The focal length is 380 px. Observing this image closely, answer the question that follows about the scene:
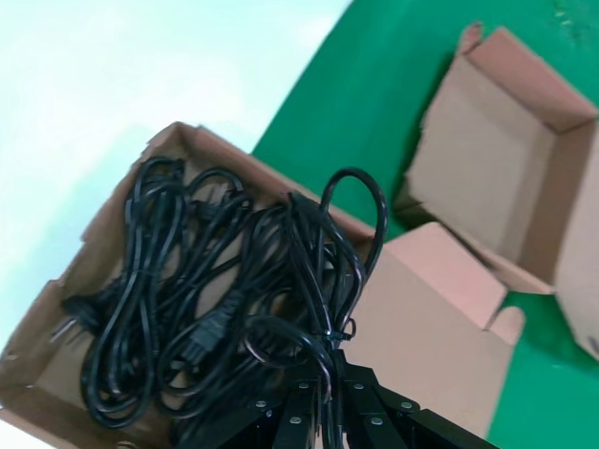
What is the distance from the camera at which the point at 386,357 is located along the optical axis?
0.333 metres

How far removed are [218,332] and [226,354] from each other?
1.8cm

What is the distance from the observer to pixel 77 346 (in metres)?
0.292

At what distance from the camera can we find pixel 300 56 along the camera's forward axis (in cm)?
40.3

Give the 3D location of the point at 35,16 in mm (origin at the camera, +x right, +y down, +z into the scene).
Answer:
(-235, -185, 332)

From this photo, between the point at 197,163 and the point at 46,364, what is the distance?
0.657 ft

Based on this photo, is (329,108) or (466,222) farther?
(466,222)

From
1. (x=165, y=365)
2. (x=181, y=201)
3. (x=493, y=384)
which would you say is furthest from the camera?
(x=493, y=384)

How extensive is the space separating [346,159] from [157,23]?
230 millimetres

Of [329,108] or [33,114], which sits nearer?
[33,114]

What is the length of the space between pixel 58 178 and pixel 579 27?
71.8 centimetres

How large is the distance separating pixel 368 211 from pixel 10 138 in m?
0.328

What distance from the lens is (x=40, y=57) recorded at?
327 millimetres

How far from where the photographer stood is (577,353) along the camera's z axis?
0.451 meters

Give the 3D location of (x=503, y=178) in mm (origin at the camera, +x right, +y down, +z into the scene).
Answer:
(255, -58, 463)

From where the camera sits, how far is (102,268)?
11.78 inches

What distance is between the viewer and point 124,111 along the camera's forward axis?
0.341m

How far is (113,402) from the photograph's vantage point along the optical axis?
25.7 cm

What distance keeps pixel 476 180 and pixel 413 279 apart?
17.8 cm

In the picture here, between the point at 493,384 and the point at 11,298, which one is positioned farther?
the point at 493,384

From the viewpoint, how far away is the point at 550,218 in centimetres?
44.0

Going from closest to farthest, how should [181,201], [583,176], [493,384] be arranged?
1. [181,201]
2. [493,384]
3. [583,176]

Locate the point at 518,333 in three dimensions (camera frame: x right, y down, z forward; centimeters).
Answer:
(24.7, 12.4, 41.8)
